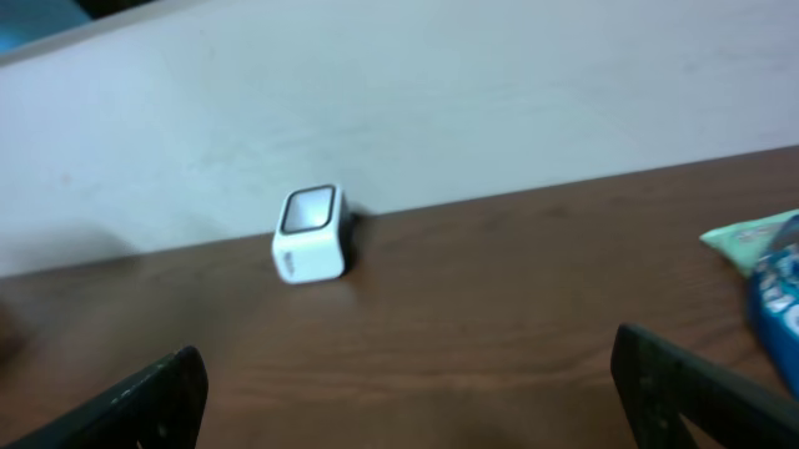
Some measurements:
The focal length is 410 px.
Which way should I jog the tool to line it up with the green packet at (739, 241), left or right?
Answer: Right
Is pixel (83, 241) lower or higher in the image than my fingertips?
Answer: Higher
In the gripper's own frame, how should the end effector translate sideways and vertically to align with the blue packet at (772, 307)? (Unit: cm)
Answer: 26.7 cm right, 10.3 cm down
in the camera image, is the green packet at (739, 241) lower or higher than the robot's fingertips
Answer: Higher
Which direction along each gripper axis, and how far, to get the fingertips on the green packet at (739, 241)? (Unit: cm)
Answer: 31.5 cm right, 9.8 cm down, 26.0 cm forward
